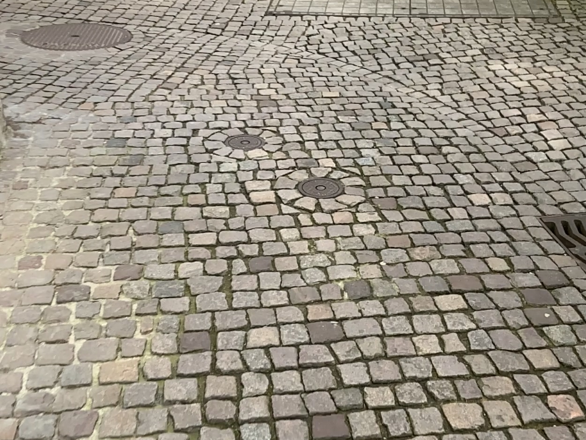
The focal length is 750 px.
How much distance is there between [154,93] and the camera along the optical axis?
4.18m

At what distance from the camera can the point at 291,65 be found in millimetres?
4640

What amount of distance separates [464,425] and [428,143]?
1.89 m

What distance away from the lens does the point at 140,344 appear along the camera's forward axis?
2255mm

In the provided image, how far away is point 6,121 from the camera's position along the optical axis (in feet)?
12.2

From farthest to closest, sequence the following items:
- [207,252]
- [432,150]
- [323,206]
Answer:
1. [432,150]
2. [323,206]
3. [207,252]

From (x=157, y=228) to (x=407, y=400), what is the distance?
126cm

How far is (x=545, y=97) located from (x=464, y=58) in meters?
0.77

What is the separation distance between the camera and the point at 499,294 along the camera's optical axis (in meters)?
2.50

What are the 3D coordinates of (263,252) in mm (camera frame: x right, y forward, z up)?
(-106, 2734, -117)

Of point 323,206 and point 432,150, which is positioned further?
point 432,150

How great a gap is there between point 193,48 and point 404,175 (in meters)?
2.23

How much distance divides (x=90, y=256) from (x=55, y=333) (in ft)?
1.50

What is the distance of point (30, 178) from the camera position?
10.6 ft

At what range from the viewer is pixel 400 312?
2407 mm

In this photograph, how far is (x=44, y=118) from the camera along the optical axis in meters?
3.80

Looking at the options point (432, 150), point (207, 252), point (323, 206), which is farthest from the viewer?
point (432, 150)

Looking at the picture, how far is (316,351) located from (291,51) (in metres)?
3.06

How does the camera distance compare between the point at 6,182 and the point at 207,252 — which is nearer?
the point at 207,252

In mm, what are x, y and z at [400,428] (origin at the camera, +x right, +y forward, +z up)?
(280, 1958, -541)

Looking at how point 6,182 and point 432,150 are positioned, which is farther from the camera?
point 432,150

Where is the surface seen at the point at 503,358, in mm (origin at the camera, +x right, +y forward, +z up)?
(619, 2208, -407)

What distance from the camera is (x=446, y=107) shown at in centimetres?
401
